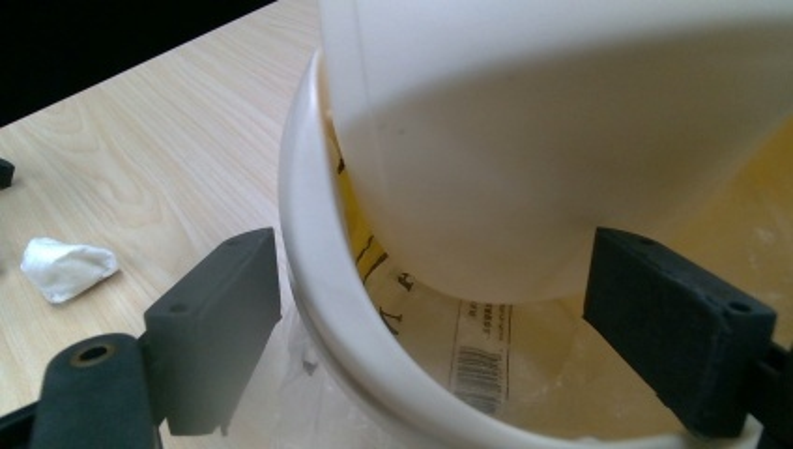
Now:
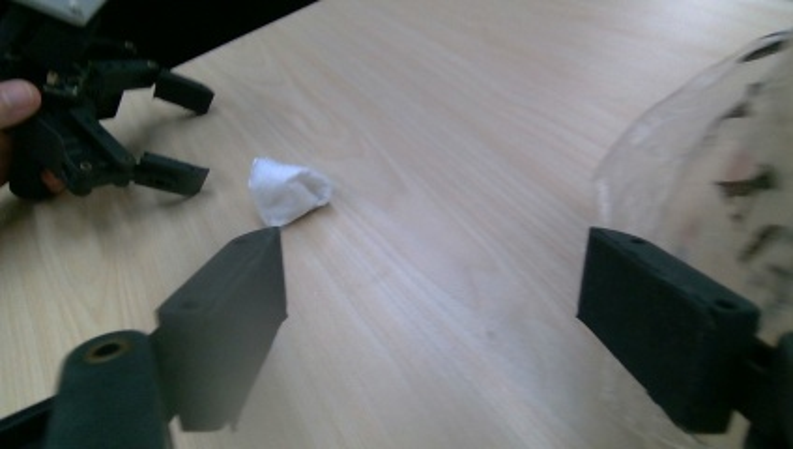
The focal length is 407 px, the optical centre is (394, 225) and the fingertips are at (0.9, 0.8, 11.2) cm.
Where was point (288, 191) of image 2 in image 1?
[60, 270]
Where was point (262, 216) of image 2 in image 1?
[44, 293]
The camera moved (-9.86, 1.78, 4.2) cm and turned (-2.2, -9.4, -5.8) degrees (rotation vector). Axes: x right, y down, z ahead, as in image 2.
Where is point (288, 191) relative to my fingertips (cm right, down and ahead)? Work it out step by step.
Match in image 1: (60, 270)
Lens distortion: small
With the camera's turn undone = (60, 270) rotated by (2.2, 9.4, 5.8) degrees = (158, 223)
Shift in x = 158 - 288 = -130 px
Pixels from centre = 158 - 394 = -236 px
Depth = (focal length * move right - pixels from centre * move ahead) / shift = (407 * (-9.86) - (-236) * 4.2) / (-130) = (-4013.02 - (-991.2)) / (-130) = -3021.82 / (-130) = 23.2 cm
Right of the camera = (x - centre x) * depth / focal length = (288 - 394) * 23.2 / 407 = -6.0 cm
Down from the camera = (y - centre y) * depth / focal length = (191 - 225) * 23.2 / 407 = -1.9 cm
Offset = (right, down, depth) - fingertips = (-6.0, -1.9, 23.2) - (0.9, 0.8, 11.2) = (-6.9, -2.7, 12.0) cm
Between the fingers? no
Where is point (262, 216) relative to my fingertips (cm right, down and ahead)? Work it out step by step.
Match in image 1: (44, 293)
Lens distortion: small
With the camera's turn undone = (44, 293) rotated by (2.2, 9.4, 5.8) degrees = (144, 242)
Shift in x = 144 - 262 = -118 px
Pixels from centre = 144 - 394 = -250 px
Depth = (focal length * move right - pixels from centre * move ahead) / shift = (407 * (-9.86) - (-250) * 4.2) / (-118) = (-4013.02 - (-1050)) / (-118) = -2963.02 / (-118) = 25.1 cm
Right of the camera = (x - centre x) * depth / focal length = (262 - 394) * 25.1 / 407 = -8.1 cm
Down from the camera = (y - centre y) * depth / focal length = (216 - 225) * 25.1 / 407 = -0.6 cm
Offset = (right, down, depth) - fingertips = (-8.1, -0.6, 25.1) - (0.9, 0.8, 11.2) = (-9.0, -1.4, 13.9) cm
Between the fingers? no
